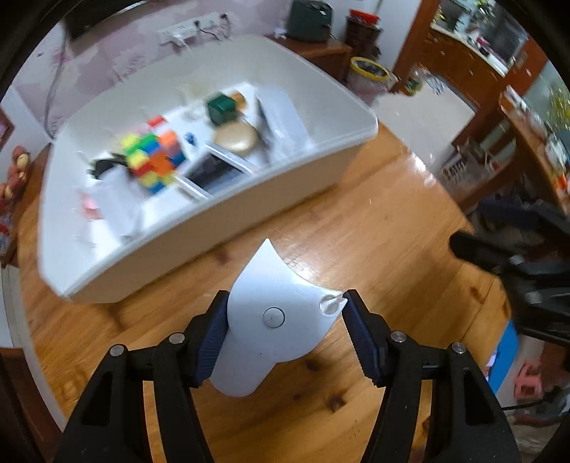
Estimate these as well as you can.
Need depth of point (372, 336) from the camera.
7.1 cm

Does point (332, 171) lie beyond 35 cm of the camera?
no

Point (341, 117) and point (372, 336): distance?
19.4 cm

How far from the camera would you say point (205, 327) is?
7.5 cm

